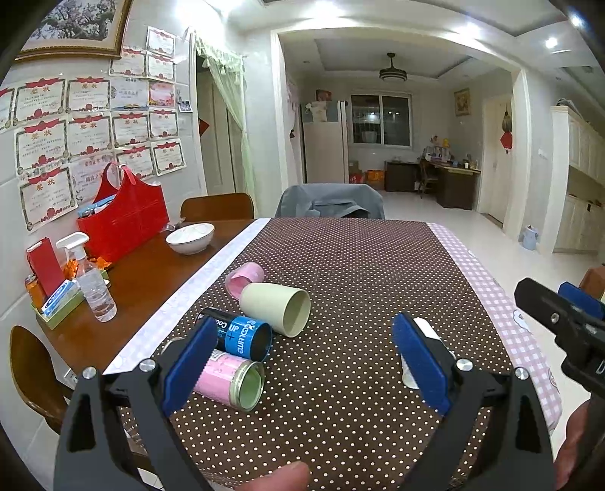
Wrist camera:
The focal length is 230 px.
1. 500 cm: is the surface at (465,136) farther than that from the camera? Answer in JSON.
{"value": false}
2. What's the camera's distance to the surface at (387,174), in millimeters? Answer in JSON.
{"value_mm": 4350}
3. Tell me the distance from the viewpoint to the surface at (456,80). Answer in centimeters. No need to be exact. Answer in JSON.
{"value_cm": 274}
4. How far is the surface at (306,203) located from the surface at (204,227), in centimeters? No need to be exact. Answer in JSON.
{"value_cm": 52}
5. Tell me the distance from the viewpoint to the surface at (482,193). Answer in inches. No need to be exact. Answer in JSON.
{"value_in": 117}
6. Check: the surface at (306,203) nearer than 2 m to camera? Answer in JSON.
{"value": true}
